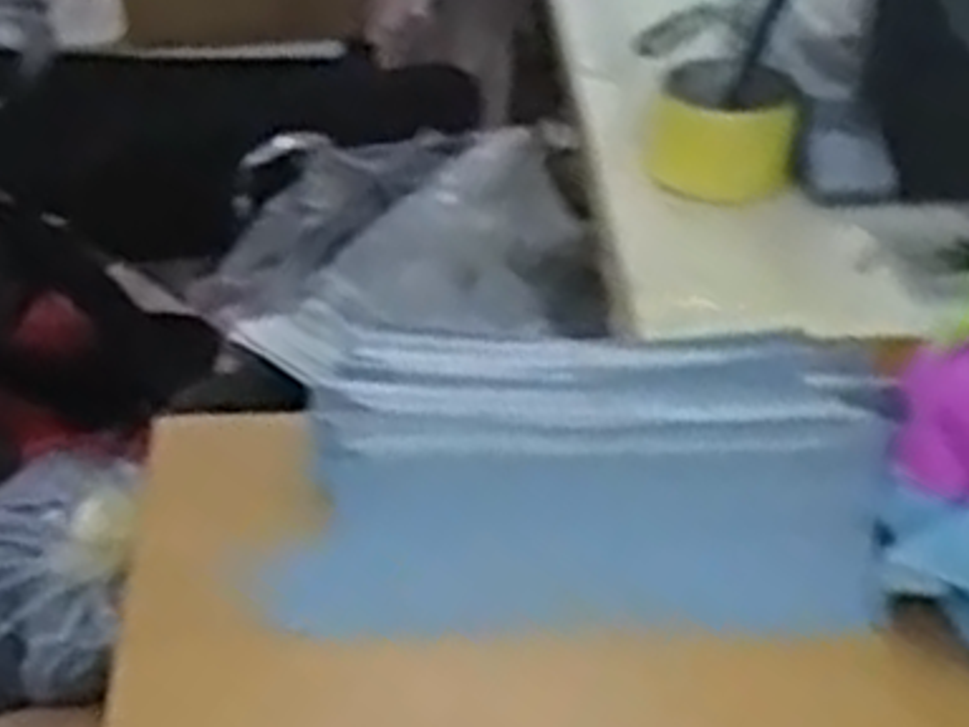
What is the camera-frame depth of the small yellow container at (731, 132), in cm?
102.3
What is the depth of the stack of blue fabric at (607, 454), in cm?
79.4
